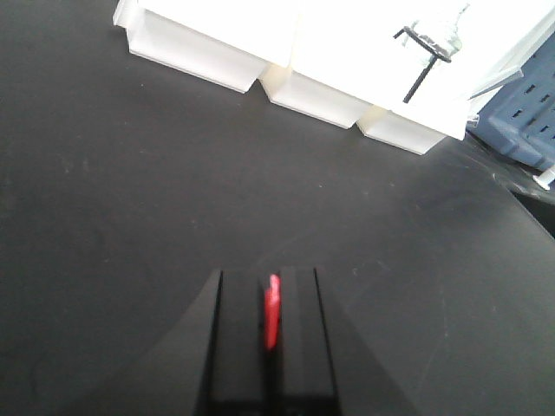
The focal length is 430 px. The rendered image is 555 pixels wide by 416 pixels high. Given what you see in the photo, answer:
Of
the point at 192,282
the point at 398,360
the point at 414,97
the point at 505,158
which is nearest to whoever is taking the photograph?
the point at 192,282

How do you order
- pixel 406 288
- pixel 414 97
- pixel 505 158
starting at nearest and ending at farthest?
pixel 406 288, pixel 414 97, pixel 505 158

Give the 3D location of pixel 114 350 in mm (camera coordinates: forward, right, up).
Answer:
(194, -69, -73)

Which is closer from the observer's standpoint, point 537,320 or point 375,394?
point 375,394

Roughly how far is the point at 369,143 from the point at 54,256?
0.423 m

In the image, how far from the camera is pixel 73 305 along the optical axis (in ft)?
0.653

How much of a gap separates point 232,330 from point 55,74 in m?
0.294

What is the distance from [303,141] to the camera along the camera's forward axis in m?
0.451

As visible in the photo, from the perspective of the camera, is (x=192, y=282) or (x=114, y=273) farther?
(x=192, y=282)

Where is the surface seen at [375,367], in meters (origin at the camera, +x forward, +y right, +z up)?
(0.076, 0.019, -0.031)

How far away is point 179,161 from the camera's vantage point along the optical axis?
1.042 ft

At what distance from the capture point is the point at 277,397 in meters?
0.075

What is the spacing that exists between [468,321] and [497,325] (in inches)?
1.66

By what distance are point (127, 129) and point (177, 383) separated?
27.2 centimetres

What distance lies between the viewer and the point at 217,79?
1.388ft

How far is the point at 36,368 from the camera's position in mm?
172

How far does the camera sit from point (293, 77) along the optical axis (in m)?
0.443

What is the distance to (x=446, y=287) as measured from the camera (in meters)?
0.395

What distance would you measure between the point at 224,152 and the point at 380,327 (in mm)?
182

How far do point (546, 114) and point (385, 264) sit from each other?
82.2 cm

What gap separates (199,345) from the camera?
7.9cm

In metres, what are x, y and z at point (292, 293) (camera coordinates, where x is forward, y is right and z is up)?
(0.098, 0.006, -0.024)

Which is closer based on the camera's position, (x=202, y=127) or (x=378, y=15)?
(x=202, y=127)
